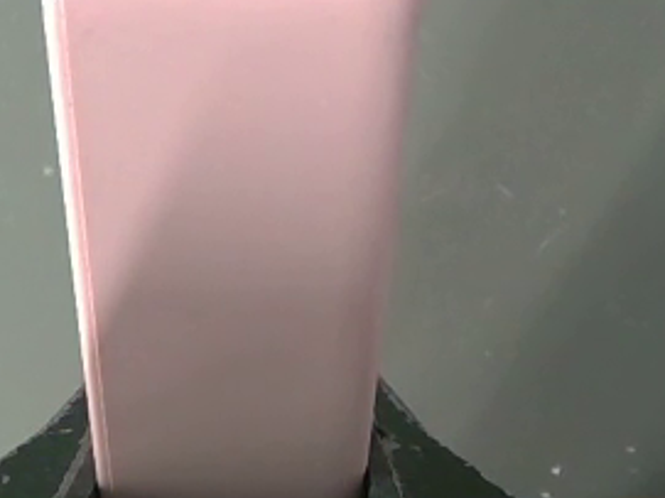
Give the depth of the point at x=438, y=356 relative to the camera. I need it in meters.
From the viewpoint of this photo, the point at x=438, y=356 is 0.21 m away.
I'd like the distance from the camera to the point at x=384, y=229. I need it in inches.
Seen from the camera, the point at x=384, y=229 lies at a depth of 3 in.
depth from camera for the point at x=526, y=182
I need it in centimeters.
The estimated depth of the point at x=526, y=182 from the camera is 20 cm.
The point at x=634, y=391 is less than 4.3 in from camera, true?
nope
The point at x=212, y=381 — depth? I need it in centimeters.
In this image, the depth of the point at x=212, y=381 is roughly 9 cm.
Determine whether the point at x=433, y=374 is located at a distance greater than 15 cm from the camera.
yep
